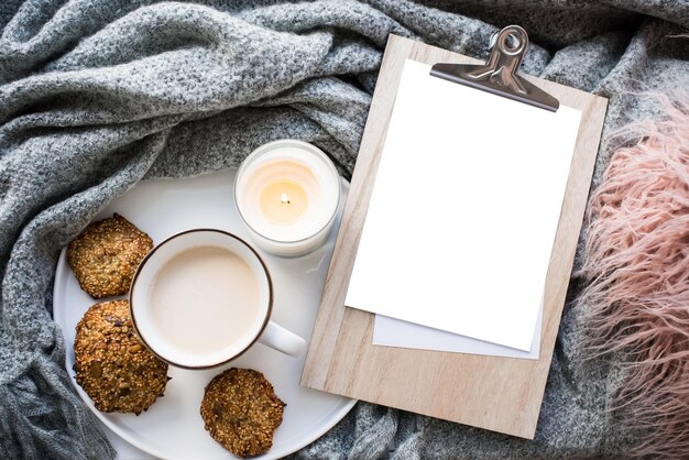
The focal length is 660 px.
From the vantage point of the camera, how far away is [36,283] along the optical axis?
0.65m

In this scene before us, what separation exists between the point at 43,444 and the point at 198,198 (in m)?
0.29

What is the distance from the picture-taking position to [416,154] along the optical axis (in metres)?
0.68

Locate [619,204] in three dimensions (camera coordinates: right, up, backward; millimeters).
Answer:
(285, 27, -687)

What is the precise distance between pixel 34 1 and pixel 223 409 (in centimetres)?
46

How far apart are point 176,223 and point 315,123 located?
176 mm

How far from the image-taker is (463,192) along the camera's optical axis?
68 centimetres

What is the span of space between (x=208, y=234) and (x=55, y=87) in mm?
215

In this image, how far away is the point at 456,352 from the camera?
667 millimetres

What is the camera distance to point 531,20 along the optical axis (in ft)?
2.38

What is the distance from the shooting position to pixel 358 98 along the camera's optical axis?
2.25 feet

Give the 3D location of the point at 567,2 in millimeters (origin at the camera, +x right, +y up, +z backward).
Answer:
(236, 241, -701)

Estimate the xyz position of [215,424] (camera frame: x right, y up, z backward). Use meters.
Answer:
(-0.13, -0.19, -0.64)

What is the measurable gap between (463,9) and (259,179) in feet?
0.97

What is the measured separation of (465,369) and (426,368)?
4 cm

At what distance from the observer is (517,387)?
0.67 metres

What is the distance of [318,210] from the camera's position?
0.64 m

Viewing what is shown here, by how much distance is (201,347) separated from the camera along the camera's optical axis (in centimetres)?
62
